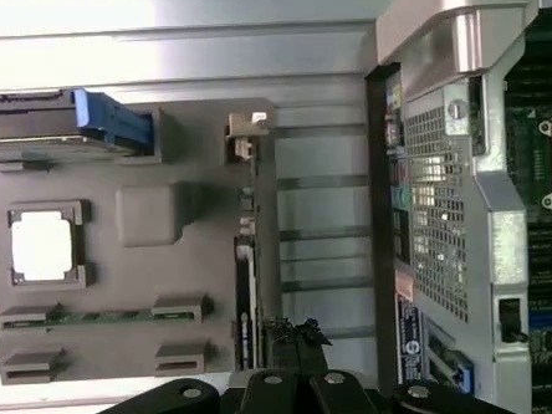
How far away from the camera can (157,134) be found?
0.329 metres

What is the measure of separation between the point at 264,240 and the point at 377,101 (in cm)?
13.4

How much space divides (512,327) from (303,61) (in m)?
0.242

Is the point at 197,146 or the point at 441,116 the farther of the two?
the point at 197,146

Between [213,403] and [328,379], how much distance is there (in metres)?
0.027

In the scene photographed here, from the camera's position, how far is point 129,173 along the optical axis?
0.367 metres

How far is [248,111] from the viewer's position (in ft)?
1.210

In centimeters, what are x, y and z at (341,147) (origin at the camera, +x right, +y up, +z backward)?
(5.1, 4.6, -38.0)

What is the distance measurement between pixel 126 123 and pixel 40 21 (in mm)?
162

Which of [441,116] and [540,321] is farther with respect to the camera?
[540,321]

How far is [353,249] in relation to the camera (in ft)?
1.263

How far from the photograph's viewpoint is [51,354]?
367 mm

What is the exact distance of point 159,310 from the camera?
0.353m

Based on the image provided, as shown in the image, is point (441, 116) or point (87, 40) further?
point (87, 40)

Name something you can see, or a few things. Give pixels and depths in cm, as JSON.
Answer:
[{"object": "gpu", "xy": [246, 275], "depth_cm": 29.6}, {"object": "tray", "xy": [126, 265], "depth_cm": 37.3}]

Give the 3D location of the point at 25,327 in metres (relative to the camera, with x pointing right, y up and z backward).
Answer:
(-0.179, -0.086, -0.348)

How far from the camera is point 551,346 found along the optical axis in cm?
37.6

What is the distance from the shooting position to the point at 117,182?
1.207 feet
